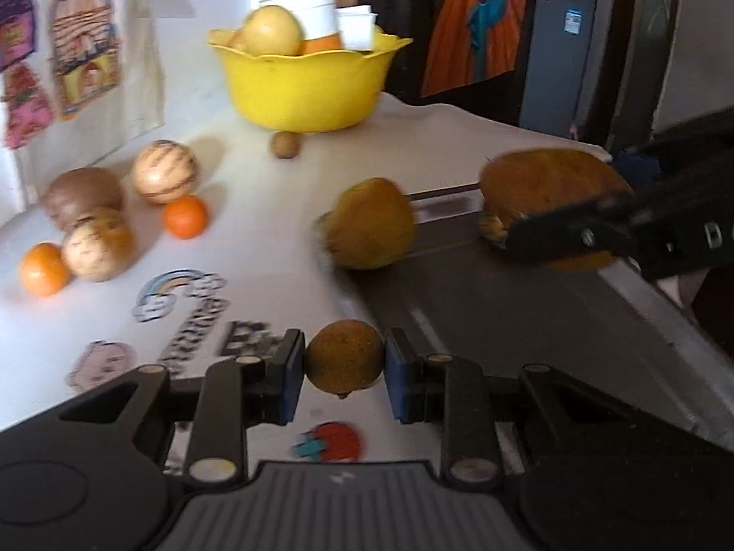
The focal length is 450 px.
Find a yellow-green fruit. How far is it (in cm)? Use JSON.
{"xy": [370, 226], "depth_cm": 25.5}
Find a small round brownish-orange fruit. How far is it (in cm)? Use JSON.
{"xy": [44, 276], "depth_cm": 22.9}
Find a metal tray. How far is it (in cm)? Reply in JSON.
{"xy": [607, 327], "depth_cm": 23.7}
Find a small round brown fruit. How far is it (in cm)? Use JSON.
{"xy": [287, 142], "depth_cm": 40.9}
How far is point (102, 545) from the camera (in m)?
0.039
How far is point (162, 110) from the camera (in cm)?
41.6
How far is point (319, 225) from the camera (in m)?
0.307
